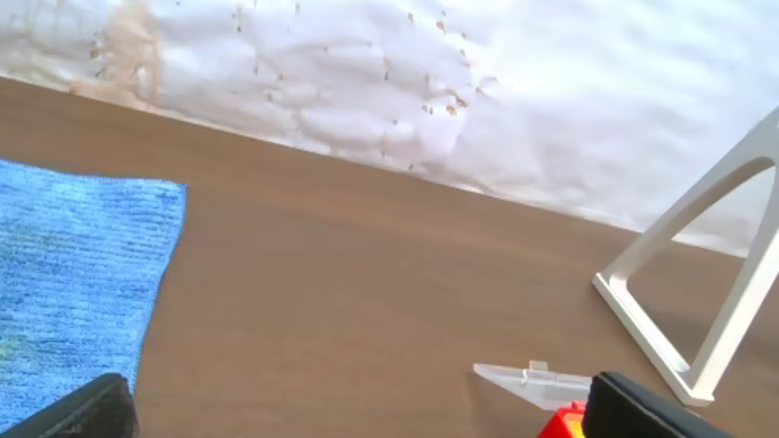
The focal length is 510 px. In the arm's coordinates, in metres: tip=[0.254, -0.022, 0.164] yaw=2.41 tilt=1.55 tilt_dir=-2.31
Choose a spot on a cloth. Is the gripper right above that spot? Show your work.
Cloth: pixel (18, 317)
Going straight down, the gripper lands: below the image
Error right in the image: about -0.156 m
Error up in the image: about 0.148 m
Image right, in the arm's axes = (cos(yaw), sin(yaw)) = (cos(2.41), sin(2.41)) = (-0.744, 0.668)
Image up, in the arm's axes = (-sin(yaw), cos(yaw)) = (-0.668, -0.744)
Move = error right * image right + error up * image up = -0.156 * (-0.744, 0.668) + 0.148 * (-0.668, -0.744) = (0.017, -0.214) m
Goal = tip + move = (0.254, -0.022) + (0.017, -0.214) = (0.271, -0.236) m
Length of the move = sqrt(0.017^2 + (-0.214)^2) = 0.215 m
Lined up (within 0.02 m)? 0.215 >= 0.02, so no
